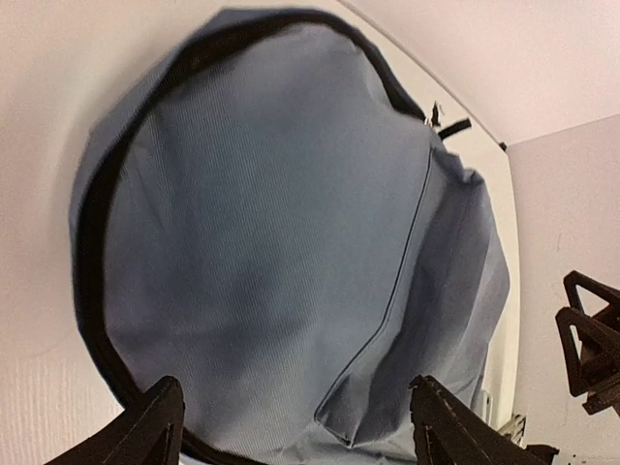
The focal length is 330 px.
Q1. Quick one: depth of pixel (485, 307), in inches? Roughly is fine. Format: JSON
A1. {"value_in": 10}

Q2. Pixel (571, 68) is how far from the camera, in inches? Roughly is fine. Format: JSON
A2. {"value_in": 19}

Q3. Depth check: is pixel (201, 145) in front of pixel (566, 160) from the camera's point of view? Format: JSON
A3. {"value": true}

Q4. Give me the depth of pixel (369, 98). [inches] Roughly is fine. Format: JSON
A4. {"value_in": 8}

